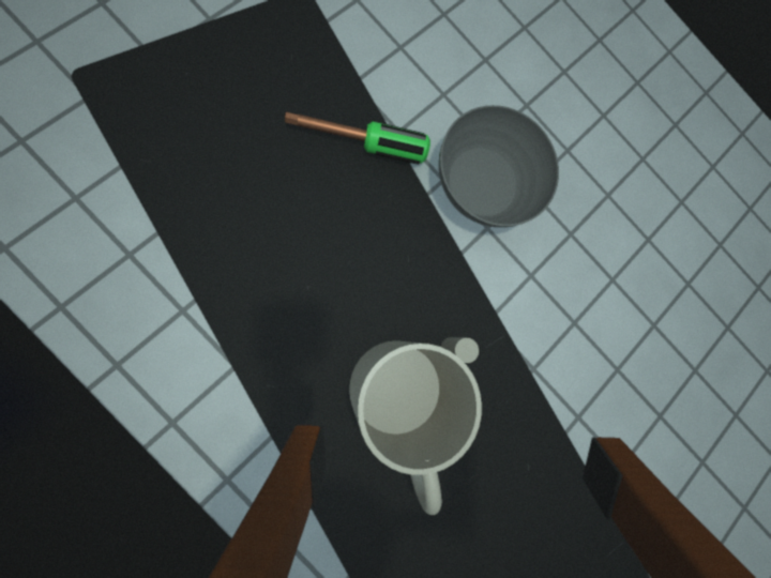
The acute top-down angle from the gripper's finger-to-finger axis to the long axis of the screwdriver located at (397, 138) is 7°.
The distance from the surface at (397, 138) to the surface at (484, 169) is 3 inches.
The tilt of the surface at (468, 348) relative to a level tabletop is 0°.
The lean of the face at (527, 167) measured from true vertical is 37°.
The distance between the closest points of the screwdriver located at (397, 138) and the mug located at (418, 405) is 6 inches.
